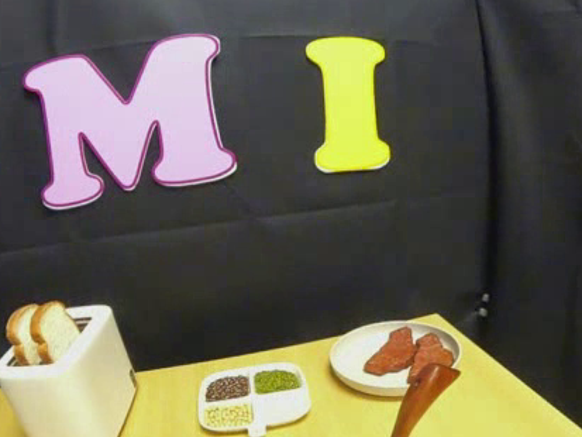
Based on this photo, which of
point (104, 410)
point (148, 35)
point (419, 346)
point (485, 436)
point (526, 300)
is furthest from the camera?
point (526, 300)

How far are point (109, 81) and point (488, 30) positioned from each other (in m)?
0.833

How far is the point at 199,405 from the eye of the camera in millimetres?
574

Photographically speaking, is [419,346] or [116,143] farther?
[116,143]

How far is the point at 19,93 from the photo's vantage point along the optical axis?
2.227 feet

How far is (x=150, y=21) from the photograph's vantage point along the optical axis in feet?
2.389

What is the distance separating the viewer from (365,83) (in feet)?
2.836

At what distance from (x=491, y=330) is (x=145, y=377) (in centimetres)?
81.3

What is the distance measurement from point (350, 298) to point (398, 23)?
0.676 m

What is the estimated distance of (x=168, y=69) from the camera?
2.470ft

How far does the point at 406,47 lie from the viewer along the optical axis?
2.882ft

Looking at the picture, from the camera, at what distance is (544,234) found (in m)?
0.870

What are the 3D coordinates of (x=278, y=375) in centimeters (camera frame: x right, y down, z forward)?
(-2.0, 26.7, 64.1)

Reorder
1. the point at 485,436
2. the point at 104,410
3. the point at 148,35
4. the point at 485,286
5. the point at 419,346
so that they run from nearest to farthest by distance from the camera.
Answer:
the point at 485,436, the point at 104,410, the point at 419,346, the point at 148,35, the point at 485,286

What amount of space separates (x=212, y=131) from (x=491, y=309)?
79.4 centimetres

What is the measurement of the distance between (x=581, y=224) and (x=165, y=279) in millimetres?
833

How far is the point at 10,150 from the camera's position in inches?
27.15

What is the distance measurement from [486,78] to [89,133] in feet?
2.826

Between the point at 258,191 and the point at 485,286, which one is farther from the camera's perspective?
the point at 485,286

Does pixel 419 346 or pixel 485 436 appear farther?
pixel 419 346

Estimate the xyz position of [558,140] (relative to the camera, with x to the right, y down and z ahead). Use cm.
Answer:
(55.5, -20.1, 81.4)

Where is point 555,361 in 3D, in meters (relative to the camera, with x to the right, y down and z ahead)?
(0.598, 0.348, 0.840)

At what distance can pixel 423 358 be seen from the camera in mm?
623
